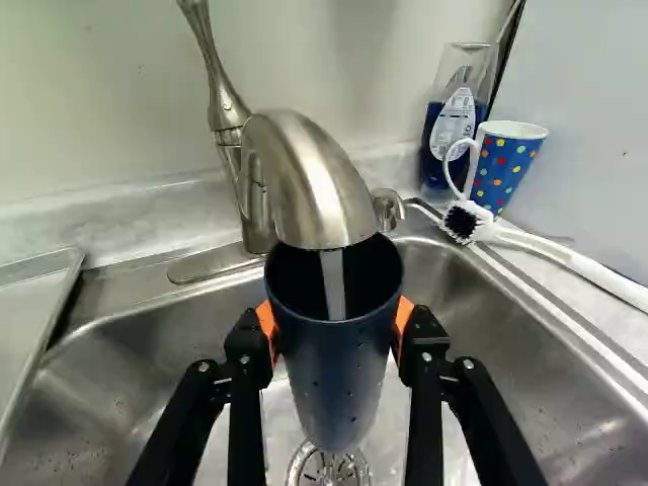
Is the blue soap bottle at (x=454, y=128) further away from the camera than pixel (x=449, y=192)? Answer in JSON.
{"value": false}
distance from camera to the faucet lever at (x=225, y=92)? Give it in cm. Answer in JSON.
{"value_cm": 23.8}
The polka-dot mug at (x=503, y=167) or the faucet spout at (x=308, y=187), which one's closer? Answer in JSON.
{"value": "faucet spout"}
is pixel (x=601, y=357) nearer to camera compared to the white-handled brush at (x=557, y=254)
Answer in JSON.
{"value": true}
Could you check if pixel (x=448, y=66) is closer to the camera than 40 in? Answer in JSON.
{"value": true}
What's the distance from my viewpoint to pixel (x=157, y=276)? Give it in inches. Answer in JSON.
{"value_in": 13.1}
